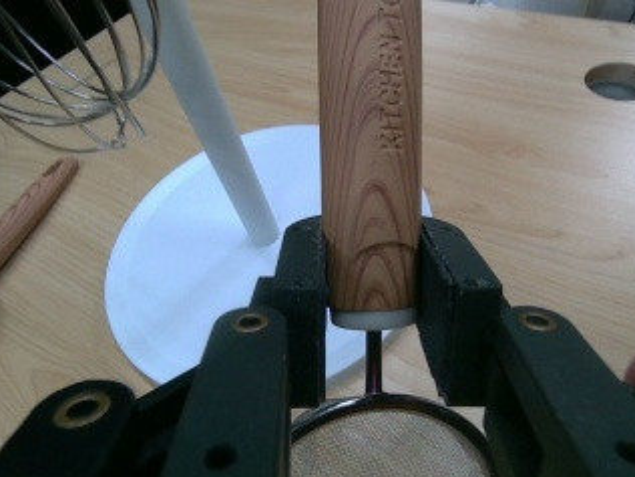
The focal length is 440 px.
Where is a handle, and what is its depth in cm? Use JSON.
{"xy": [372, 151], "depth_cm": 9.2}
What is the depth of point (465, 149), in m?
0.31
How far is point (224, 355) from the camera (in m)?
0.06
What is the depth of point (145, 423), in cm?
6.3
